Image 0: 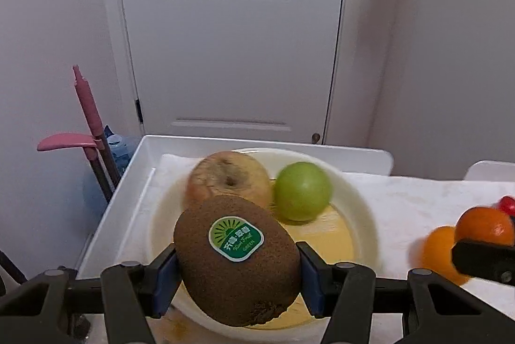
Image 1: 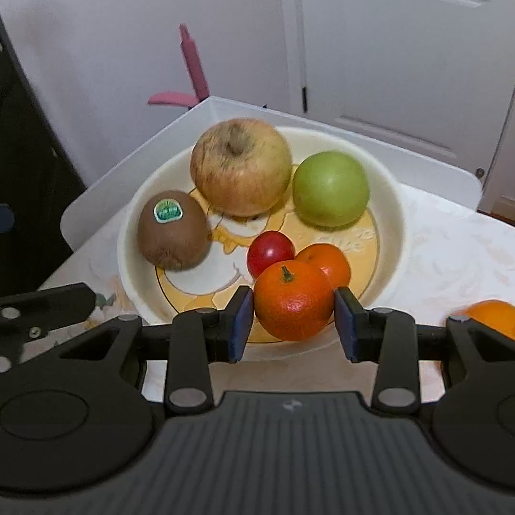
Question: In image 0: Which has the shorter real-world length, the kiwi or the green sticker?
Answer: green sticker

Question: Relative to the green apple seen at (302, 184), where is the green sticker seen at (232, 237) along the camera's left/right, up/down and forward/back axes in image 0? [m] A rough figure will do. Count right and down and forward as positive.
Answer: [-0.06, 0.01, -0.17]

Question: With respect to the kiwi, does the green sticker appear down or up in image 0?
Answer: up

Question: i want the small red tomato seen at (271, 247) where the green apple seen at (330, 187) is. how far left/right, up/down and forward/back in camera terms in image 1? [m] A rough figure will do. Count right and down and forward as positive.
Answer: [0.04, -0.04, 0.02]

